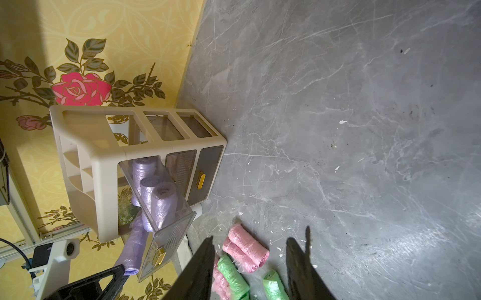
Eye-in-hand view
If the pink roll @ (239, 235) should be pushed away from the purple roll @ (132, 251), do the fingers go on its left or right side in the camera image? left
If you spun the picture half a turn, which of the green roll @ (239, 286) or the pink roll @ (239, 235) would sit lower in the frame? the pink roll
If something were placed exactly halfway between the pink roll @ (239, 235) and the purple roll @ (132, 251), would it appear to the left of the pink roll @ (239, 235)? yes
